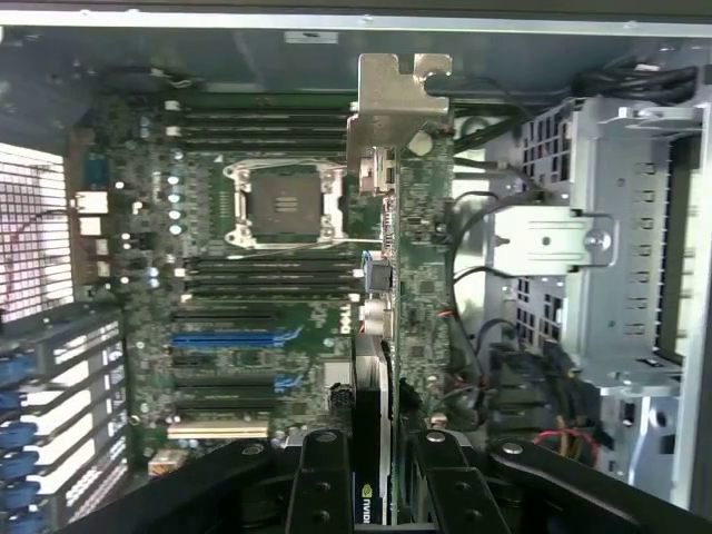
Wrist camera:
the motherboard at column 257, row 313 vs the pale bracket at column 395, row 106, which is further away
motherboard

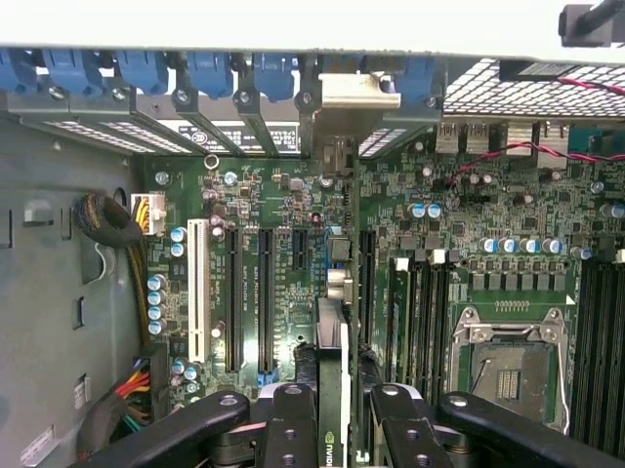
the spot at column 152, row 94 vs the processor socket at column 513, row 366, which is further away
processor socket at column 513, row 366

